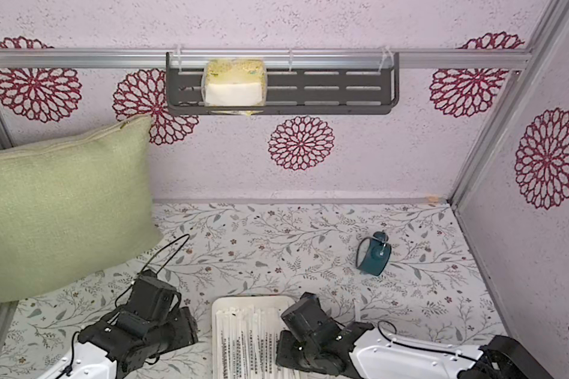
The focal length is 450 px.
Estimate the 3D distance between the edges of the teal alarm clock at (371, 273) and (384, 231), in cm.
10.3
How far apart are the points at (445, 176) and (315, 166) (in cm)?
36.3
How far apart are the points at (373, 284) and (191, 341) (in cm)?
52.0
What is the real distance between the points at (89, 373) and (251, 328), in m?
0.49
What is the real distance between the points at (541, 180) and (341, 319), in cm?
52.1
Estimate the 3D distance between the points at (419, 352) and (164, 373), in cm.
54.0
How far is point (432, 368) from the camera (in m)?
0.53
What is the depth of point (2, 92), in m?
1.02
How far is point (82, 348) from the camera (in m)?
0.58
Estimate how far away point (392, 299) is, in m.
1.04
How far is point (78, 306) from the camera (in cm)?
103.4
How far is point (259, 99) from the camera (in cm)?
91.3
